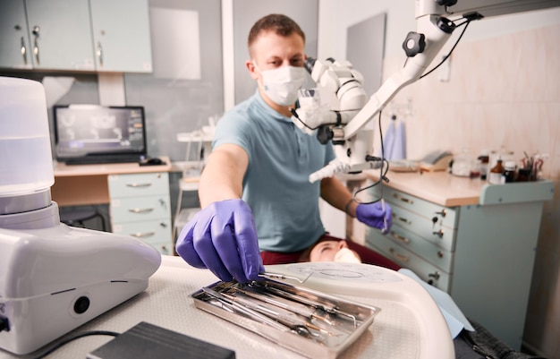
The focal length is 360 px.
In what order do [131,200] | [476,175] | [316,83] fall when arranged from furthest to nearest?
[131,200] → [476,175] → [316,83]

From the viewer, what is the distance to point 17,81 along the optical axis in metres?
0.54

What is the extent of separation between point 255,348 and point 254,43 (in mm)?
1265

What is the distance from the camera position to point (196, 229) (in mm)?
629

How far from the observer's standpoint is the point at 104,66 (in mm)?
2719

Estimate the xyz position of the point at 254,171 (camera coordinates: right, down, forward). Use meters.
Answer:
(-0.10, -0.03, 1.39)

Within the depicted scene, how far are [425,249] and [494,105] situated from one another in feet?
2.83

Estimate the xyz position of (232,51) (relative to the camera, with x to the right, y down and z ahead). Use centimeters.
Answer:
(-43, -116, 326)

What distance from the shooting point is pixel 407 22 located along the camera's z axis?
2.42 metres

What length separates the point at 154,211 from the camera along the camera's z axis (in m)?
2.70

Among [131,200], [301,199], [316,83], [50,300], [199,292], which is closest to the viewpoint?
[50,300]

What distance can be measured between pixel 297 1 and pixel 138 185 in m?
2.22

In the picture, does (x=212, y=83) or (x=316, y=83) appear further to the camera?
(x=212, y=83)

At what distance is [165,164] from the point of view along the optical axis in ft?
9.18

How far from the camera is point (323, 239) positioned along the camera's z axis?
1.50 m

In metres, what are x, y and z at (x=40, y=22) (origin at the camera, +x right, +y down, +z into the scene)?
(-1.69, -1.10, 2.54)

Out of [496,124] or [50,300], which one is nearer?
[50,300]

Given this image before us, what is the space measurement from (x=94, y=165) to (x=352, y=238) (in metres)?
2.05

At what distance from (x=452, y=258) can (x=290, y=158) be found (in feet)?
2.68

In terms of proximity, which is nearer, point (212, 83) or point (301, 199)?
point (301, 199)

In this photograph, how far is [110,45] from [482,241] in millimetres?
2739

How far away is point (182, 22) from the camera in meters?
3.12

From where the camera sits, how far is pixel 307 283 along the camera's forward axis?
2.10 feet
